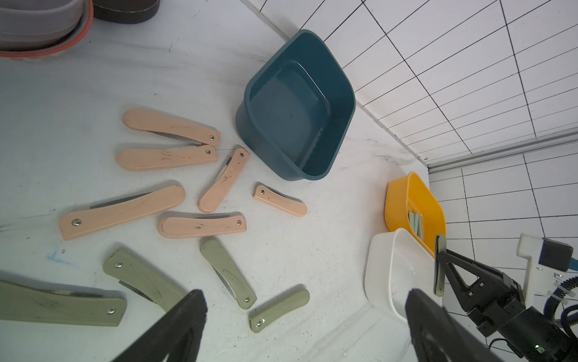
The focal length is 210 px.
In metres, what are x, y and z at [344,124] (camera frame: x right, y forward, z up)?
(0.105, 0.383, 0.098)

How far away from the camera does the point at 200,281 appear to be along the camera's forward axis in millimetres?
251

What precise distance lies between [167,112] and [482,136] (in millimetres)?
829

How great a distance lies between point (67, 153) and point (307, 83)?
0.363 meters

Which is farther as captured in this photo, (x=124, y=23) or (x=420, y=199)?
(x=420, y=199)

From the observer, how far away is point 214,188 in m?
0.269

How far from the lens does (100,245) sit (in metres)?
0.207

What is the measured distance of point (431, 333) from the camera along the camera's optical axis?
0.073 metres

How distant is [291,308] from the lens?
307 millimetres

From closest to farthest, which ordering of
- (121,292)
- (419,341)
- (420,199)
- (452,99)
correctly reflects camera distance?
(419,341), (121,292), (452,99), (420,199)

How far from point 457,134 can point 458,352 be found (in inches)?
29.96

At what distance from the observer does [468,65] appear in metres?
0.430

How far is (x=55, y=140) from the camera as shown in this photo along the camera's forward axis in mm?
203

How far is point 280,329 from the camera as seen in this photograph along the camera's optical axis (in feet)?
0.979

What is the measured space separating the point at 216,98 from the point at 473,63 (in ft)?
1.747

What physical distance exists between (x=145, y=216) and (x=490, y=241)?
896 mm

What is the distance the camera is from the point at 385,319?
444 mm

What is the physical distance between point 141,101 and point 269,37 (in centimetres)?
25.4

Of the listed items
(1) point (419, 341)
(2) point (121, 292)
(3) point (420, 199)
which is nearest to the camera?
(1) point (419, 341)

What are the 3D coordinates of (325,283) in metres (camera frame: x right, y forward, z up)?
(0.066, 0.363, -0.169)

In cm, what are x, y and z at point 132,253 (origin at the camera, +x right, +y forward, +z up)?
(-15.8, 21.9, -6.8)

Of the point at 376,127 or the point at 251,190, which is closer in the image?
the point at 251,190

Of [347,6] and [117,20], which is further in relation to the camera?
[347,6]
